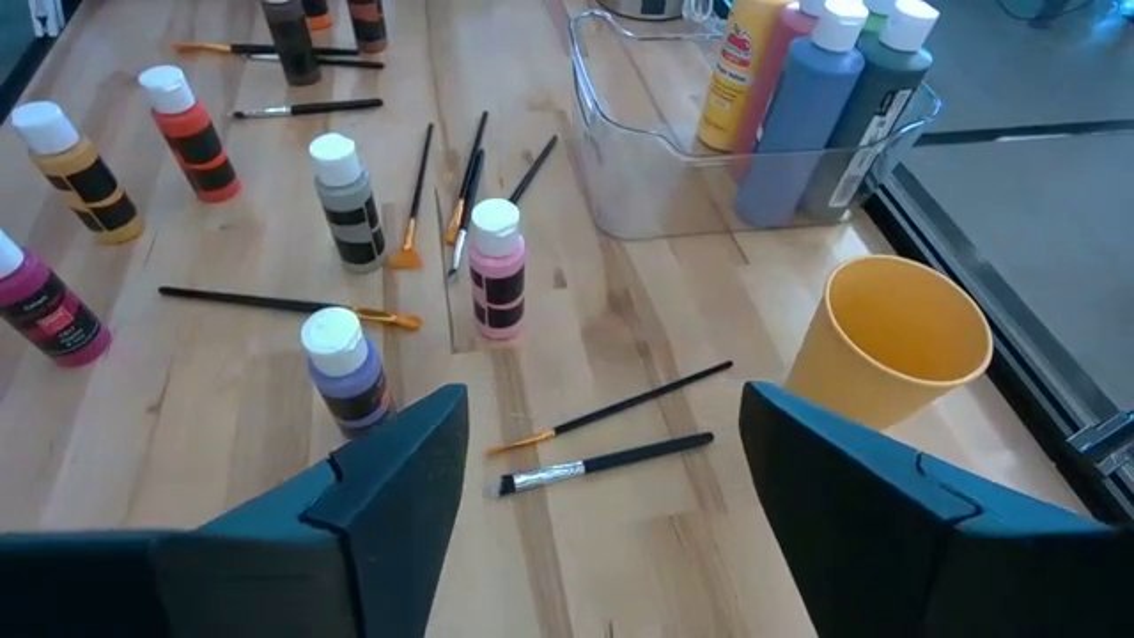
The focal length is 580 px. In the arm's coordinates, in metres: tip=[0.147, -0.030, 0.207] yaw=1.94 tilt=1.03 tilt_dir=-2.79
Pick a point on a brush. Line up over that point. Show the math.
Brush: pixel (521, 481)
Spot straight below the gripper: (576, 630)
Error right in the image ≈ -0.030 m
Error up in the image ≈ 0.075 m
Image right, in the arm's axes = (cos(yaw), sin(yaw)) = (cos(1.94), sin(1.94)) = (-0.361, 0.933)
Image up, in the arm's axes = (-sin(yaw), cos(yaw)) = (-0.933, -0.361)
Move = error right · image right + error up · image up = -0.030 · (-0.361, 0.933) + 0.075 · (-0.933, -0.361) = (-0.059, -0.055) m
Goal = tip + move = (0.147, -0.030) + (-0.059, -0.055) = (0.088, -0.085) m
Distance to move = √((-0.059)² + (-0.055)²) = 0.081 m
Already lined up (within 0.02 m)? 0.081 ≥ 0.02, so no
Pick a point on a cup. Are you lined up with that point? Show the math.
Cup: pixel (899, 335)
Spot straight below the gripper: (576, 630)
Error right in the image ≈ 0.185 m
Error up in the image ≈ 0.141 m
Image right, in the arm's axes = (cos(yaw), sin(yaw)) = (cos(1.94), sin(1.94)) = (-0.361, 0.933)
Image up, in the arm's axes = (-sin(yaw), cos(yaw)) = (-0.933, -0.361)
Move = error right · image right + error up · image up = 0.185 · (-0.361, 0.933) + 0.141 · (-0.933, -0.361) = (-0.198, 0.122) m
Goal = tip + move = (0.147, -0.030) + (-0.198, 0.122) = (-0.051, 0.092) m
Distance to move = √((-0.198)² + 0.122²) = 0.233 m
Lined up (within 0.02 m)? 0.233 ≥ 0.02, so no
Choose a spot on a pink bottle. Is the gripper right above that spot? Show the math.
Pink bottle: pixel (498, 254)
Spot straight below the gripper: (576, 630)
Error right in the image ≈ -0.045 m
Error up in the image ≈ 0.176 m
Image right, in the arm's axes = (cos(yaw), sin(yaw)) = (cos(1.94), sin(1.94)) = (-0.361, 0.933)
Image up, in the arm's axes = (-sin(yaw), cos(yaw)) = (-0.933, -0.361)
Move = error right · image right + error up · image up = -0.045 · (-0.361, 0.933) + 0.176 · (-0.933, -0.361) = (-0.148, -0.106) m
Goal = tip + move = (0.147, -0.030) + (-0.148, -0.106) = (-0.001, -0.136) m
Distance to move = √((-0.148)² + (-0.106)²) = 0.182 m
Lined up (within 0.02 m)? 0.182 ≥ 0.02, so no
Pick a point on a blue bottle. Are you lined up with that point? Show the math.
Blue bottle: pixel (821, 71)
Spot straight below the gripper: (576, 630)
Error right in the image ≈ 0.156 m
Error up in the image ≈ 0.296 m
Image right, in the arm's axes = (cos(yaw), sin(yaw)) = (cos(1.94), sin(1.94)) = (-0.361, 0.933)
Image up, in the arm's axes = (-sin(yaw), cos(yaw)) = (-0.933, -0.361)
Move = error right · image right + error up · image up = 0.156 · (-0.361, 0.933) + 0.296 · (-0.933, -0.361) = (-0.332, 0.039) m
Goal = tip + move = (0.147, -0.030) + (-0.332, 0.039) = (-0.185, 0.009) m
Distance to move = √((-0.332)² + 0.039²) = 0.334 m
Lined up (within 0.02 m)? 0.334 ≥ 0.02, so no
